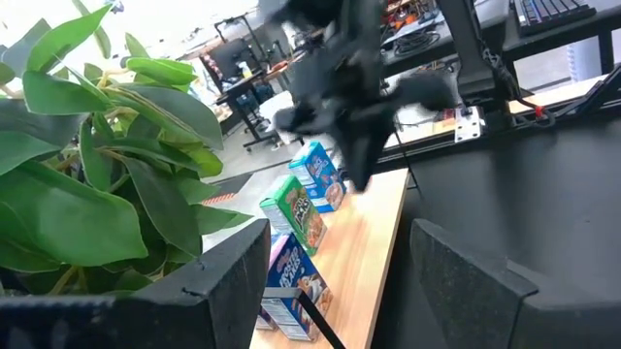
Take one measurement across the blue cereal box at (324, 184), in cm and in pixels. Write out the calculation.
Real span ≈ 13.2 cm
Endpoints: (301, 149), (338, 206)
Span in the image = √((338 - 301)² + (206 - 149)²) = 68 px
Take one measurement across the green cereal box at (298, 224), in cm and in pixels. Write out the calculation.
Real span ≈ 13.4 cm
Endpoints: (274, 184), (315, 252)
Span in the image = √((315 - 274)² + (252 - 184)²) = 79 px
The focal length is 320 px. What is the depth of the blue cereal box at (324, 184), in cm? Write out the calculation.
Depth = focal length · real span / span in the image = 320 · 13.2 / 68 = 62.1 cm
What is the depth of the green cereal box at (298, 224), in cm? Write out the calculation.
Depth = focal length · real span / span in the image = 320 · 13.4 / 79 = 54.3 cm
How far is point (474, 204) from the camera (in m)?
0.513
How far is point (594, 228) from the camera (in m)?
0.382
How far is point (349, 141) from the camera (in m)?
0.310
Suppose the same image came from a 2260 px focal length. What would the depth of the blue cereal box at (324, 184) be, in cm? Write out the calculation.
Depth = focal length · real span / span in the image = 2260 · 13.2 / 68 = 438.7 cm
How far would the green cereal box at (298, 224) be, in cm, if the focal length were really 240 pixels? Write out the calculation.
Depth = focal length · real span / span in the image = 240 · 13.4 / 79 = 40.7 cm
